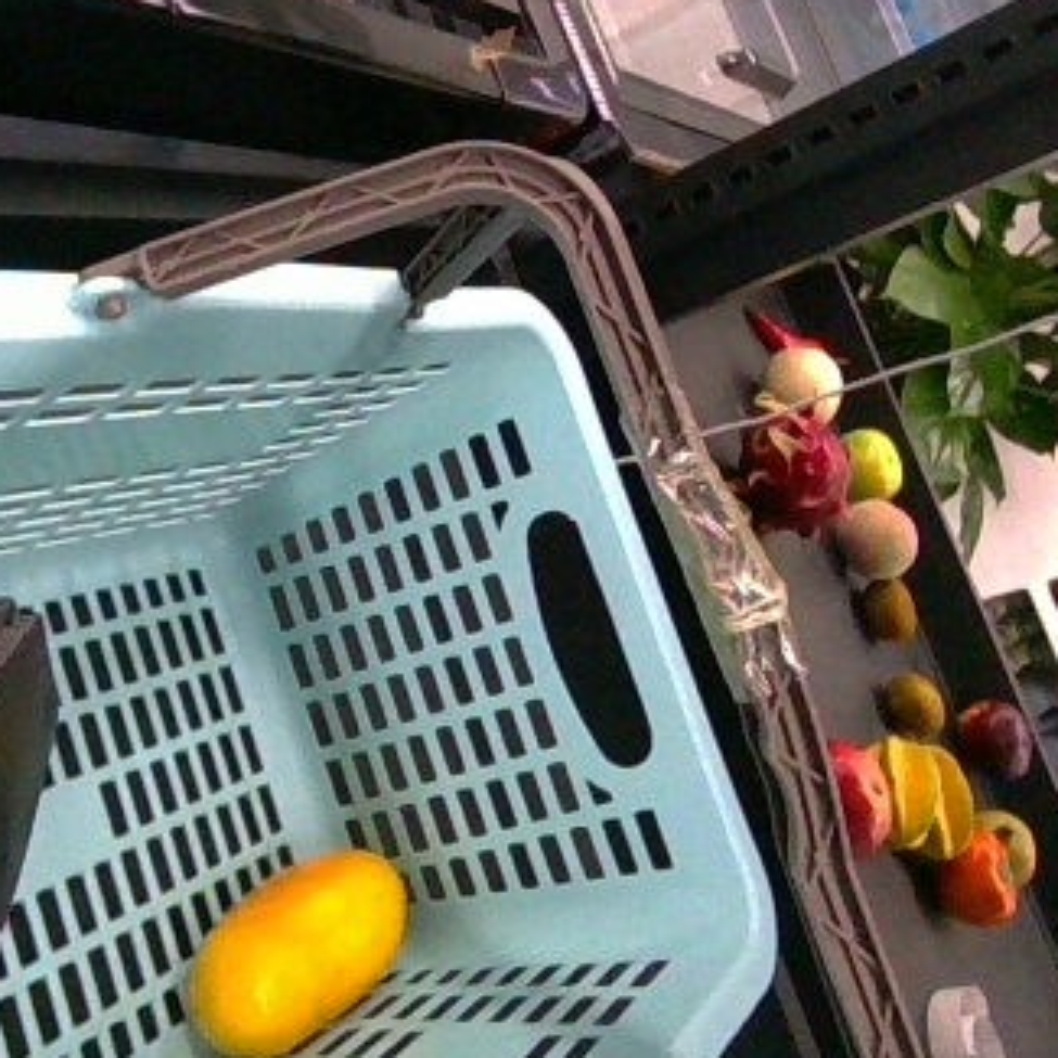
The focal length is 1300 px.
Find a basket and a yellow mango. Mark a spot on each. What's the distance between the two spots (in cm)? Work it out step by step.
Basket: pixel (483, 428), depth ≈ 54.5 cm
Yellow mango: pixel (294, 952), depth ≈ 48.8 cm
Difference in the image plane ≈ 21.0 cm
Depth difference = 54.5 − 48.8 = 5.7 cm
Distance = √(difference in the image plane² + depth difference²) = √(21.0² + 5.7²) = 21.8 cm
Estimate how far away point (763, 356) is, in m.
1.410
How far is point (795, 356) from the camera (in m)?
1.314
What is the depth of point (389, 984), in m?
0.544
